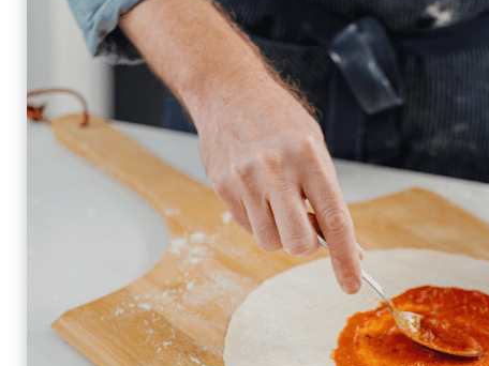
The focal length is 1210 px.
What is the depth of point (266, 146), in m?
0.712
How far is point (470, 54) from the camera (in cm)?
95.9
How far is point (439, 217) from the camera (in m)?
0.950
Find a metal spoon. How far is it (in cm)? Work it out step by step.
Location: (408, 318)
Edges: (309, 217), (476, 356)
Span in the image = sqrt((476 - 309)^2 + (356 - 217)^2) = 217 px
Real span ≈ 14.3 cm
Distance from the camera = focal length * real span / span in the image = 1210 * 14.3 / 217 = 79.7 cm
